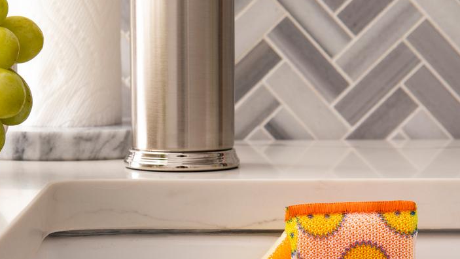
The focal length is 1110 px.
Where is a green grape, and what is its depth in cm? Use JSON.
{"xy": [23, 110], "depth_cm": 64.7}
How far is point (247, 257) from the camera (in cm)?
67.5
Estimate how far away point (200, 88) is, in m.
0.711
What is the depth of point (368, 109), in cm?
94.6
